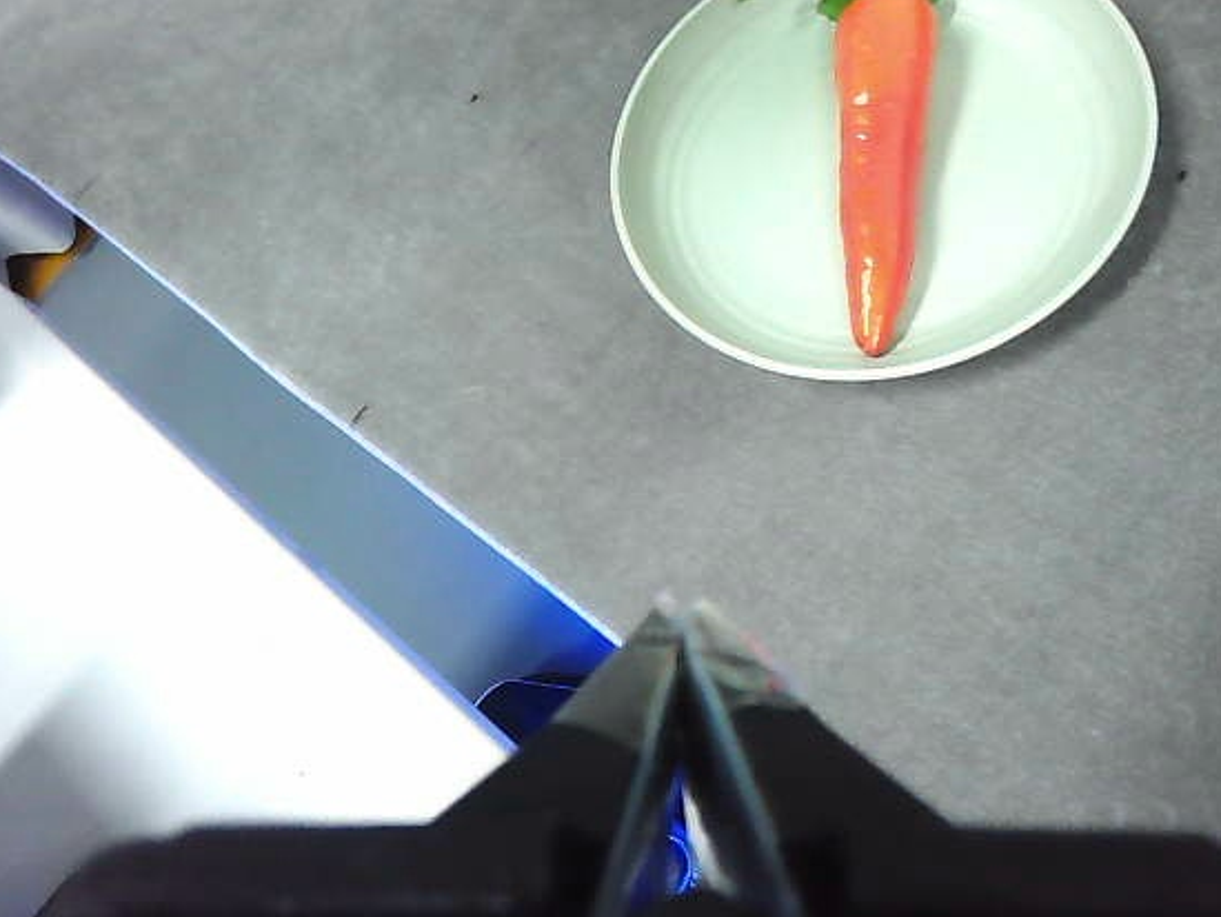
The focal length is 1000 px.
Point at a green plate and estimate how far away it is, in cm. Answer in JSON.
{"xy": [722, 174], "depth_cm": 41.3}
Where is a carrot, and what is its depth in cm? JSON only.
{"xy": [886, 156], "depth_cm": 36.0}
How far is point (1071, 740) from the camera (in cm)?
30.7
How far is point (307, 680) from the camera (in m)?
0.376
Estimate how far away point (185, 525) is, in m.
0.415
